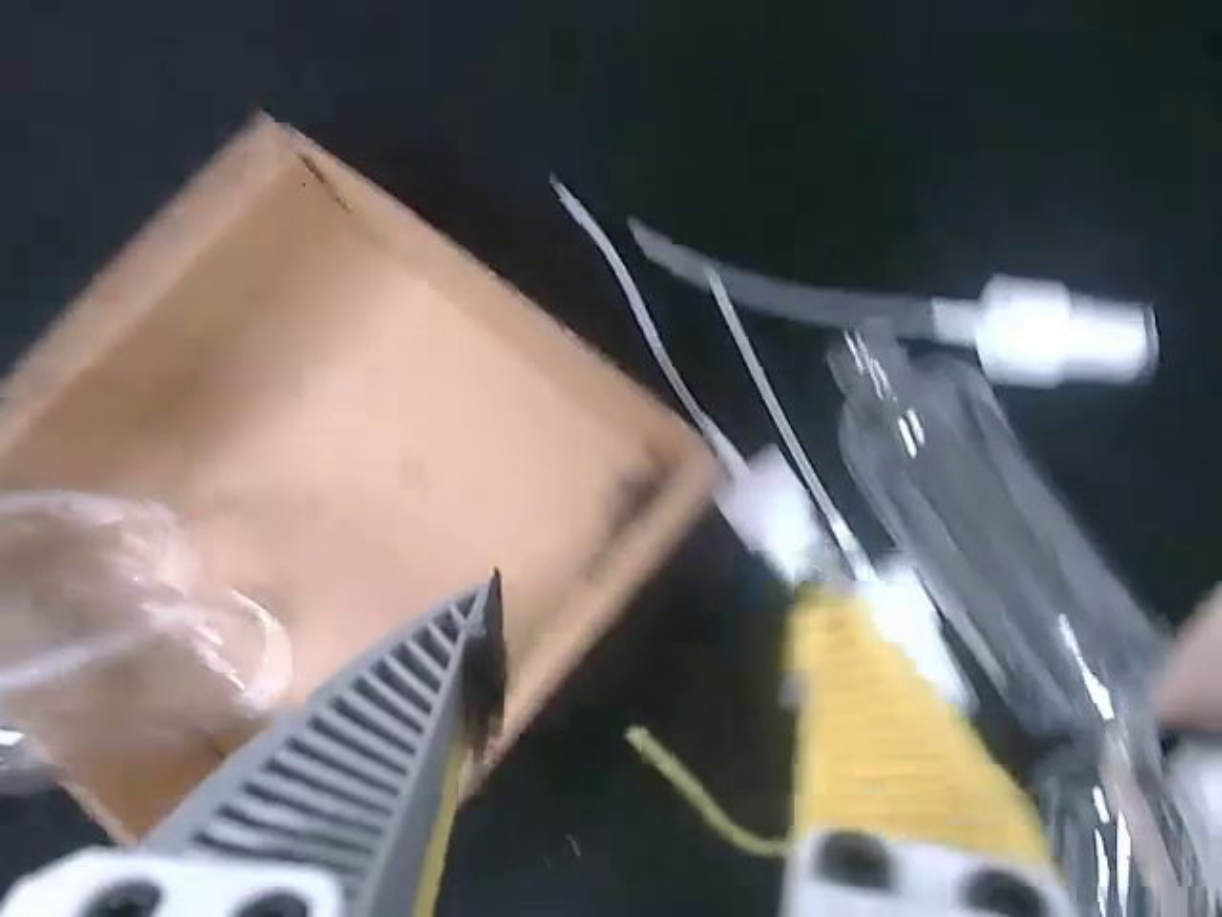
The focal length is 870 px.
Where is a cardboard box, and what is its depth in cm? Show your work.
Location: (367, 425)
Opposite edges: (246, 590), (487, 269)
Size in the image = √((487 − 246)² + (590 − 269)²) = 401 px
Physical size ≈ 12.8 cm
Depth = focal length × physical size ÷ size in the image = 870 × 12.8 ÷ 401 = 27.8 cm
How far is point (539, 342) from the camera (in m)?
0.258
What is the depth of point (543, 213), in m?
0.283
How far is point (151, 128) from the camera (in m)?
0.306
